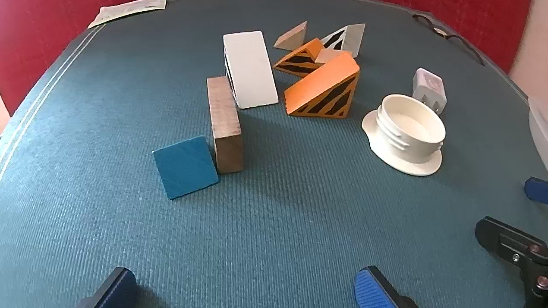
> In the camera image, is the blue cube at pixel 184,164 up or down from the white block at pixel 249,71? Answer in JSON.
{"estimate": "down"}
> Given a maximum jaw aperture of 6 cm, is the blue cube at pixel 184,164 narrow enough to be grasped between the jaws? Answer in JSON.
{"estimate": true}
